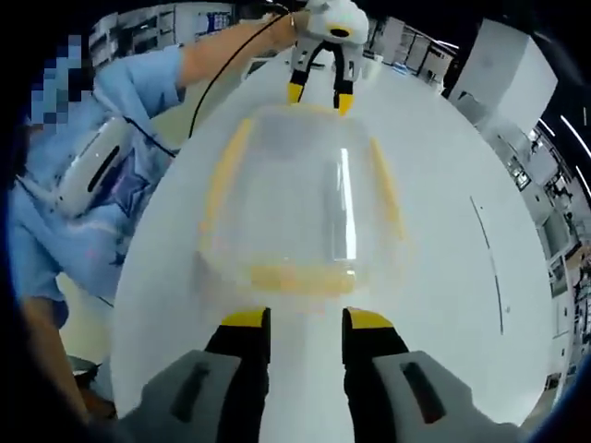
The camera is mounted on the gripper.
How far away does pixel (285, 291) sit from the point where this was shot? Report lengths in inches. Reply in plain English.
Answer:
The distance from the camera to pixel (285, 291) is 6.9 in.
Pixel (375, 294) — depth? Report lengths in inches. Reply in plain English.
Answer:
Pixel (375, 294) sits 7.3 in from the camera.
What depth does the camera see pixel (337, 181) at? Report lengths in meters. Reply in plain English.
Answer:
The camera is separated from pixel (337, 181) by 0.260 m.
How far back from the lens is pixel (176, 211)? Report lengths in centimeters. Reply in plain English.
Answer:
The camera is separated from pixel (176, 211) by 19.9 cm.
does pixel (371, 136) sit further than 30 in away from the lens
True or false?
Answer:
false
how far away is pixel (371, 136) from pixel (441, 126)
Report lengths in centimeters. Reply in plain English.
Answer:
The actual distance between pixel (441, 126) and pixel (371, 136) is close to 42.8 cm.
